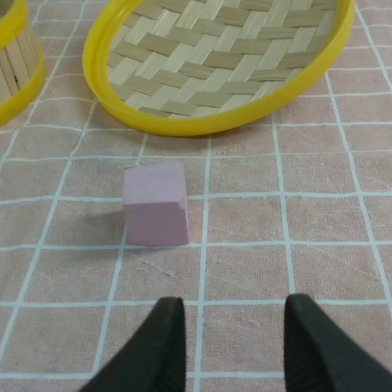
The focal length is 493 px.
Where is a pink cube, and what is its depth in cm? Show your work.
Pixel: (156, 204)
Endpoints: (153, 164), (157, 245)
Size in pixels = √((157 − 153)² + (245 − 164)²) = 81 px
Physical size ≈ 4.7 cm
Distance = focal length × physical size ÷ size in pixels = 493 × 4.7 ÷ 81 = 28.6 cm
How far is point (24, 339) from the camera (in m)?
0.245
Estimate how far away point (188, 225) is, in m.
0.294
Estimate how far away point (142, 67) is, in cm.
42.0
